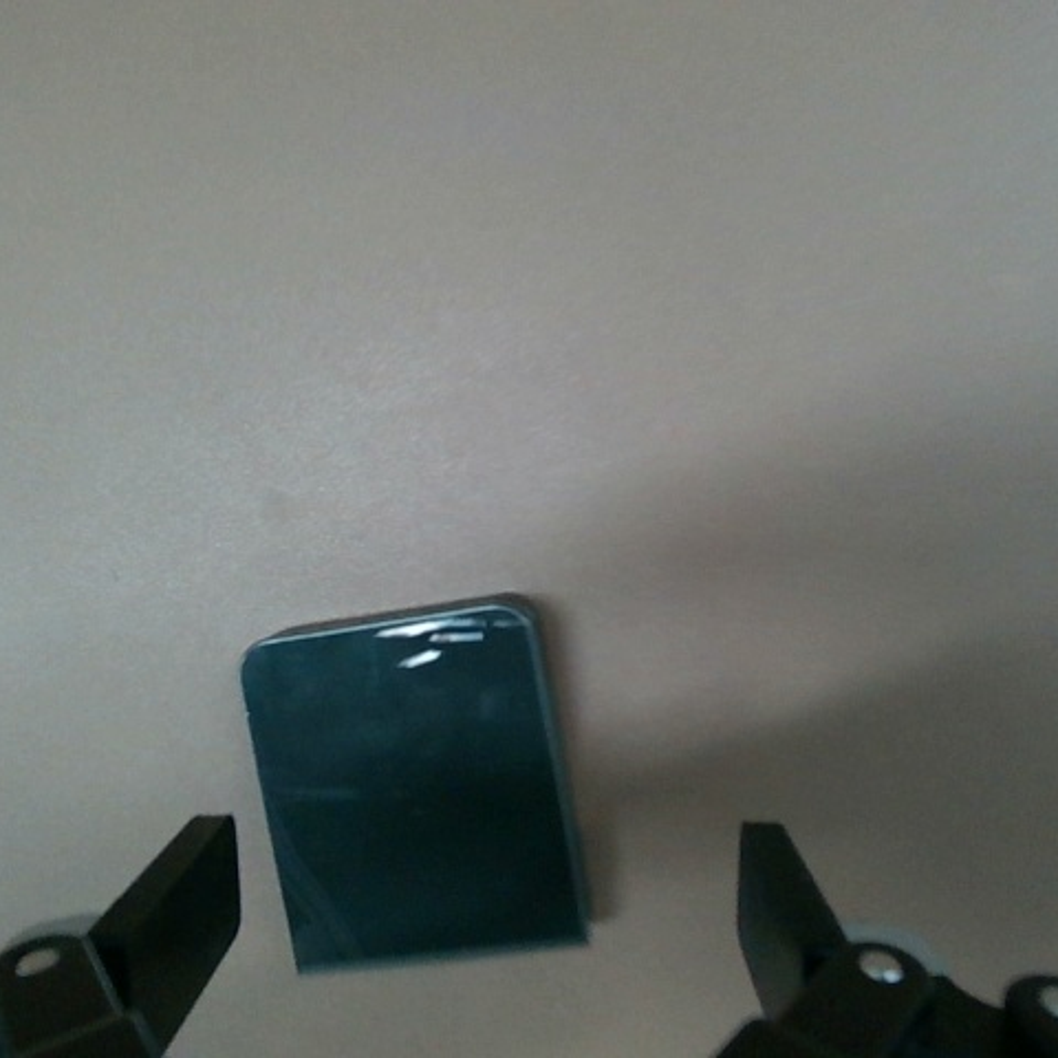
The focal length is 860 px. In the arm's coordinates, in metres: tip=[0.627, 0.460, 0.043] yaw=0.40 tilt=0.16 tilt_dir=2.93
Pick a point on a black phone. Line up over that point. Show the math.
Black phone: at (419, 783)
Where the gripper would land: (523, 786)
Offset right in the image ~ -0.024 m
Offset up in the image ~ -0.001 m
Image right, in the arm's axes = (cos(yaw), sin(yaw)) = (cos(0.40), sin(0.40)) = (0.921, 0.389)
Image up, in the arm's axes = (-sin(yaw), cos(yaw)) = (-0.389, 0.921)
Move = offset right * image right + offset up * image up = -0.024 * (0.921, 0.389) + (-0.001) * (-0.389, 0.921) = (-0.022, -0.010) m
Goal = tip + move = (0.627, 0.460) + (-0.022, -0.010) = (0.605, 0.450) m
Distance to move = sqrt((-0.022)**2 + (-0.010)**2) = 0.024 m
Lined up before moving (within 0.02 m)? 0.024 >= 0.02, so no
